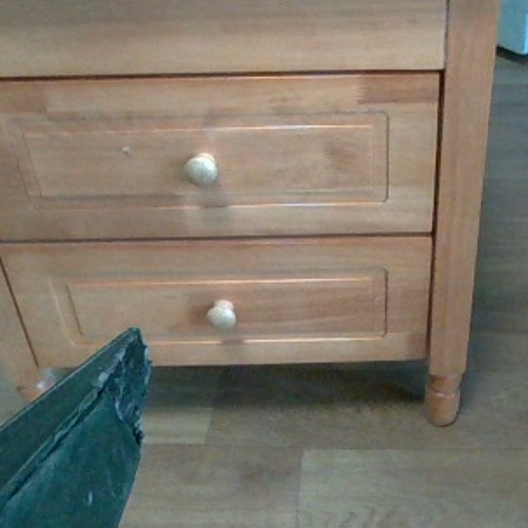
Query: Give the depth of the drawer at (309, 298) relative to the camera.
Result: Close to 62.6 centimeters.
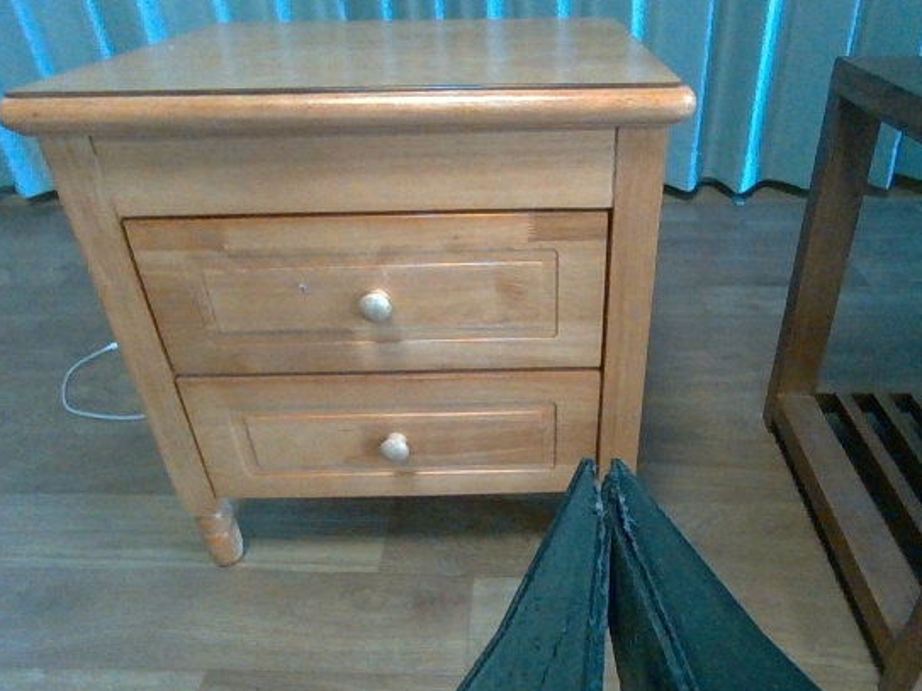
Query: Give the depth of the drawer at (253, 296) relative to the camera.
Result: Close to 54.5 centimeters.
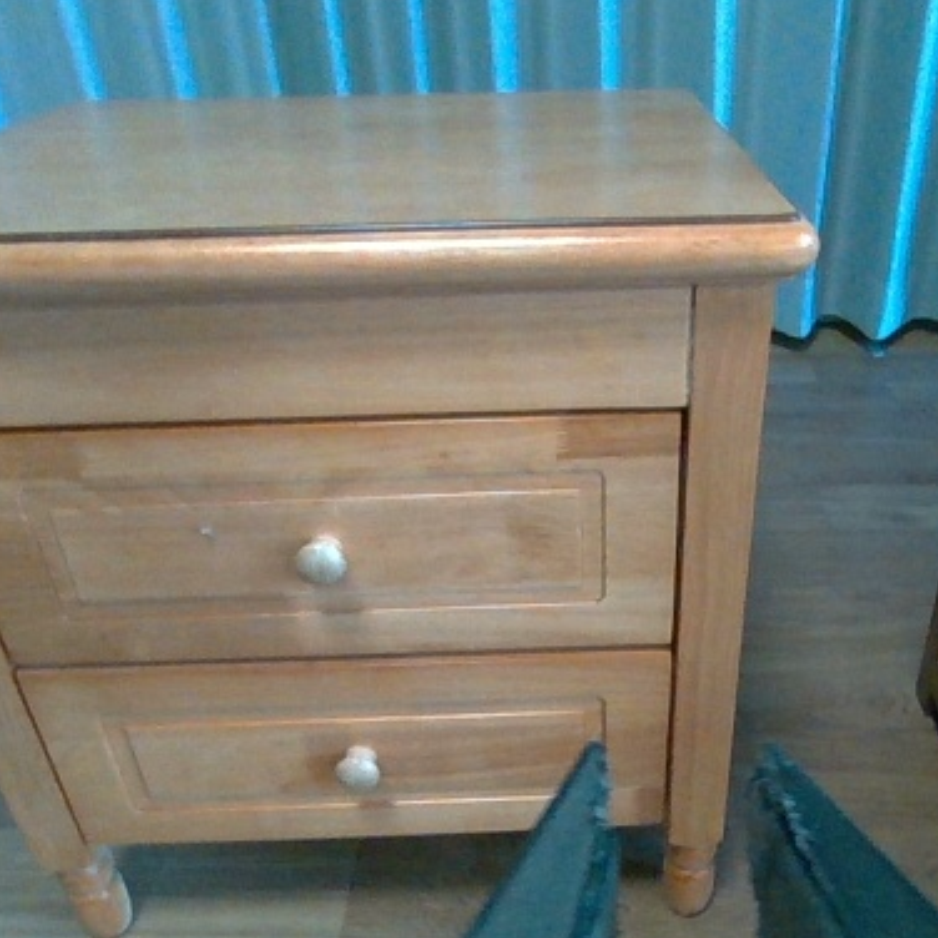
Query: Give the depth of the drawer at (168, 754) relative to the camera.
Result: Close to 59.5 centimeters.
